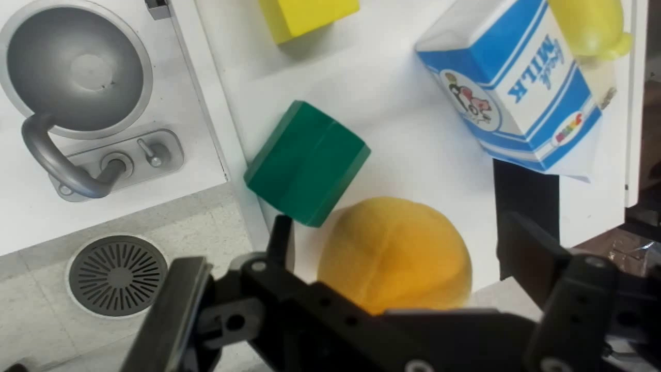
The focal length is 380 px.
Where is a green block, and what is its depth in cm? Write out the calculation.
Location: (308, 163)
Endpoints: (275, 208), (336, 121)
Span in the image = sqrt((336 - 275)**2 + (208 - 121)**2) = 106 px
True span ~ 4.2 cm
Distance = focal length * true span / span in the image = 380 * 4.2 / 106 = 15.1 cm
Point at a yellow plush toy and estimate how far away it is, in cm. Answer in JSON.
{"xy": [397, 253], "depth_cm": 15.1}
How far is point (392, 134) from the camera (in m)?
0.191
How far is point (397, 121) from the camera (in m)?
0.190
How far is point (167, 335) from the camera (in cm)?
8.7
